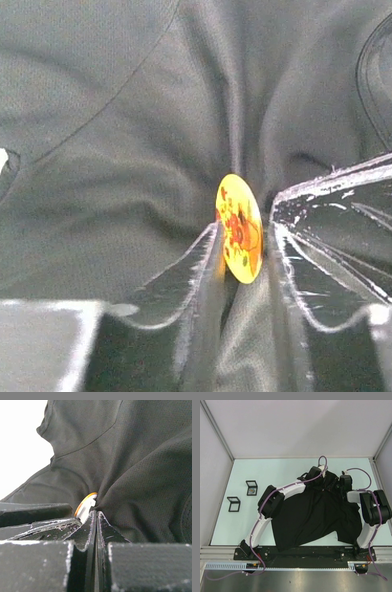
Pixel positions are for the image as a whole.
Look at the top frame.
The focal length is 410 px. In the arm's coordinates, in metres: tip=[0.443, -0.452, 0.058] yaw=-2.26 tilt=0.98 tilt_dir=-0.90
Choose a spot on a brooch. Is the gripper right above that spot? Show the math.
Brooch: at (239, 228)
Where the gripper would land: (242, 233)
Error right in the image ≈ 0.000 m
Error up in the image ≈ 0.003 m
Image right, in the arm's axes = (cos(yaw), sin(yaw)) = (cos(-2.26), sin(-2.26)) = (-0.636, -0.772)
Image up, in the arm's axes = (-sin(yaw), cos(yaw)) = (0.772, -0.636)
Move = error right * image right + error up * image up = 0.000 * (-0.636, -0.772) + 0.003 * (0.772, -0.636) = (0.002, -0.002) m
Target = tip + move = (0.443, -0.452) + (0.002, -0.002) = (0.445, -0.454) m
Length of the move = sqrt(0.002^2 + (-0.002)^2) = 0.003 m
Lined up (within 0.02 m)? 0.003 < 0.02, so yes
